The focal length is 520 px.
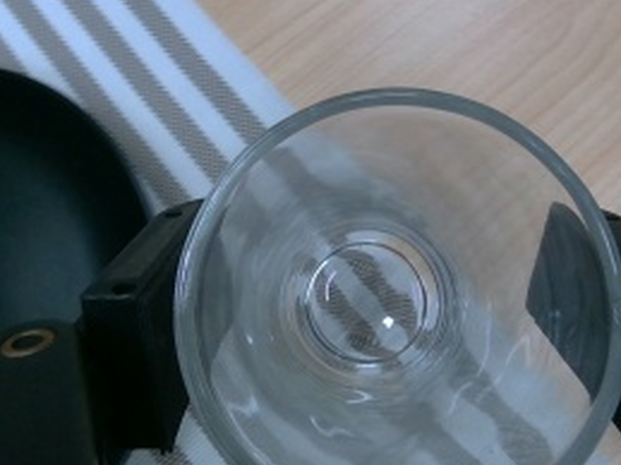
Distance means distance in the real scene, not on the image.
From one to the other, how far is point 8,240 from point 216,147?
0.332 feet

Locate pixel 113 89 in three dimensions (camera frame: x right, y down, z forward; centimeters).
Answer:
(-9.2, -6.7, 24.7)

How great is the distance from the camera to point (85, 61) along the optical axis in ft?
0.82

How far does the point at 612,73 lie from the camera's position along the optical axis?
214mm

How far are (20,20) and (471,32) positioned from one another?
21.8cm

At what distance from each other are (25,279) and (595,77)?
0.26 metres

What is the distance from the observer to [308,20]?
23.7 centimetres

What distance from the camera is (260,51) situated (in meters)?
0.24

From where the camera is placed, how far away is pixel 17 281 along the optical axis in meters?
0.23

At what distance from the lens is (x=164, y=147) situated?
0.24 metres

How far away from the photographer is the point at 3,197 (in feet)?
0.78

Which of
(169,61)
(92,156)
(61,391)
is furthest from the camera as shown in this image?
(169,61)

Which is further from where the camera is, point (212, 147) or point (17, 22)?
point (17, 22)

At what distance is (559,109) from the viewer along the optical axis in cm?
21.5

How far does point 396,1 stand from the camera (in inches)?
9.14

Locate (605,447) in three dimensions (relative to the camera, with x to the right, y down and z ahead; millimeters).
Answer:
(114, 83, 196)

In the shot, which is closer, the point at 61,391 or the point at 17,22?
the point at 61,391

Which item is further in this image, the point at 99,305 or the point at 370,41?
the point at 370,41

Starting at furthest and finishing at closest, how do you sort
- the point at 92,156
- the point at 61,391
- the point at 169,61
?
the point at 169,61
the point at 92,156
the point at 61,391

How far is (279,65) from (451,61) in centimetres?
7.7

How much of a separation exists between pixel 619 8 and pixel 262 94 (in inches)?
6.36

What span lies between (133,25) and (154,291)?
0.703 feet

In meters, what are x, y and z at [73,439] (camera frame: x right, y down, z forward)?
(-0.025, 0.022, 0.056)
